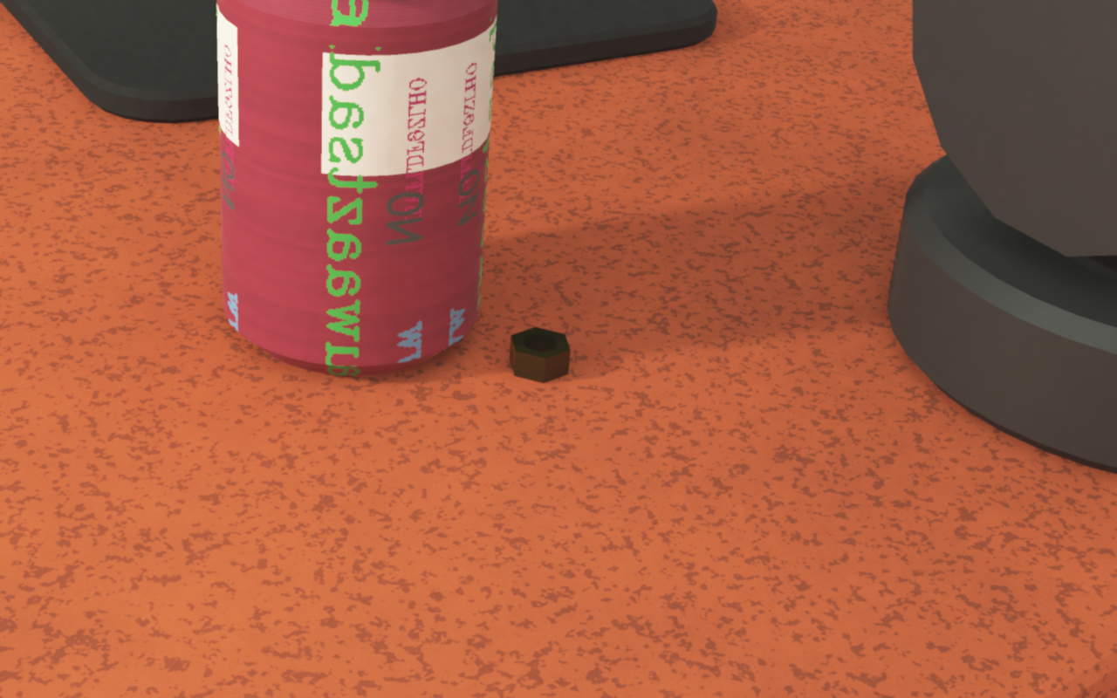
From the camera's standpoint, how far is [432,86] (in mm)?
393

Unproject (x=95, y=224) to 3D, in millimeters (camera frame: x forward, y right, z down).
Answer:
(484, -120, -32)

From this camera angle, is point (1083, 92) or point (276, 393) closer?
point (1083, 92)

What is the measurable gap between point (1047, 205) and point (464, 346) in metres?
0.137

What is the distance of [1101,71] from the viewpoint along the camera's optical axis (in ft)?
1.273

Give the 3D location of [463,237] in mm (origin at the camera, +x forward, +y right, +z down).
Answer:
(420, -21, -25)

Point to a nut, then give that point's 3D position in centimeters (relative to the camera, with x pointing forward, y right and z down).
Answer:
[539, 354], at (42.9, -0.4, 0.1)

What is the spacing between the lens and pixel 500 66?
1.933ft

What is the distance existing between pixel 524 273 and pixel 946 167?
10.9cm

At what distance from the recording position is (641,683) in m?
0.342

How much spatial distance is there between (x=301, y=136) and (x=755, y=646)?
0.141 meters

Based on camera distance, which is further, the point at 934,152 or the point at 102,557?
the point at 934,152

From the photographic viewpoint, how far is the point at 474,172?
415 millimetres

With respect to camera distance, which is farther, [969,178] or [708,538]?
[969,178]

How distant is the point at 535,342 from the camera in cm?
43.8

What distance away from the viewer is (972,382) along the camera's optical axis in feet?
1.394

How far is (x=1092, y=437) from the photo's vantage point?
1.342ft

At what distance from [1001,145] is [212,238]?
0.199 meters
